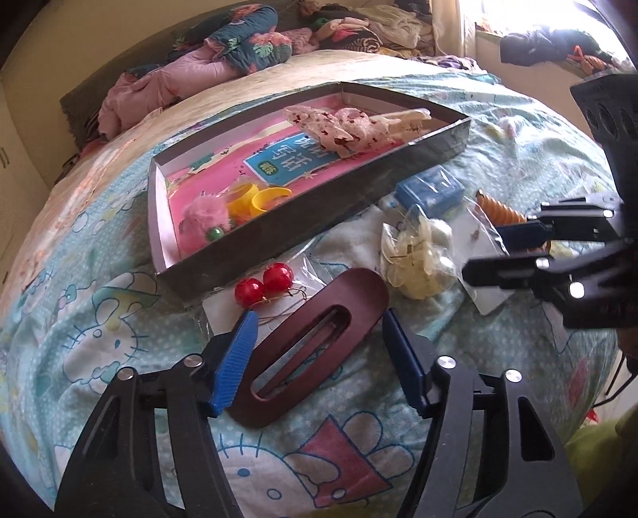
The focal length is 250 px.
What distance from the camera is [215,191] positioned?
0.218 meters

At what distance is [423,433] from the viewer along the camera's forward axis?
8.2 cm

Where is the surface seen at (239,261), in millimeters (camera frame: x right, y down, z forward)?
(-45, 4, 134)

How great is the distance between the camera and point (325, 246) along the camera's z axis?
15.1 cm

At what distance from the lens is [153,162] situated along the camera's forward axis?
23.7 centimetres

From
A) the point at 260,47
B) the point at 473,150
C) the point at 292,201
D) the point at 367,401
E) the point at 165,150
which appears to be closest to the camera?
the point at 367,401

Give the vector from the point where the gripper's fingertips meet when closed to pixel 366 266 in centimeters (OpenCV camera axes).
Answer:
(2.8, -2.7, 1.3)

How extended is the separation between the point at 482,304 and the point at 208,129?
338 millimetres

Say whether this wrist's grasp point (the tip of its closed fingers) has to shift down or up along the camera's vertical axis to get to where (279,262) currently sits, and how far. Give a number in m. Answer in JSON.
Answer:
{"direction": "up", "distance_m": 0.030}

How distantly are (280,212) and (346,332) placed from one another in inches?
2.79

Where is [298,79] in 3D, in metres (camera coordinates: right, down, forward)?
(-0.054, -0.462, 0.532)

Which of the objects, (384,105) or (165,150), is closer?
(165,150)

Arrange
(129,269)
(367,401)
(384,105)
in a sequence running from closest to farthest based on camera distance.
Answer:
(367,401) → (129,269) → (384,105)

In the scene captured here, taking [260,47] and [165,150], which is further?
[260,47]

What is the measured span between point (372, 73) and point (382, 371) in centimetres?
68.4

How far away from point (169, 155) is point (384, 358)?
0.318m

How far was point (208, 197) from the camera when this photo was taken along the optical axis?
15.6 centimetres

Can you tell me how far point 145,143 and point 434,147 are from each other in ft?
2.013

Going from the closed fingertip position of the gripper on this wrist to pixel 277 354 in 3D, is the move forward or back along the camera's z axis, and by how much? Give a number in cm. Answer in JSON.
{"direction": "back", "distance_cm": 2.6}

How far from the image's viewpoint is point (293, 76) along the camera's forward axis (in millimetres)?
570

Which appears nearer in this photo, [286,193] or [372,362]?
[372,362]

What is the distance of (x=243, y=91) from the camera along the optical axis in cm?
54.2

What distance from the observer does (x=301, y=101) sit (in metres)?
0.308

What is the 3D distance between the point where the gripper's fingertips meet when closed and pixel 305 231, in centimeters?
5.3

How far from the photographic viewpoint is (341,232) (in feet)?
0.507

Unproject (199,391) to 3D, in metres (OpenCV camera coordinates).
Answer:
(-0.037, 0.043, 0.061)

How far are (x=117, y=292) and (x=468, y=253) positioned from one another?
0.251 metres
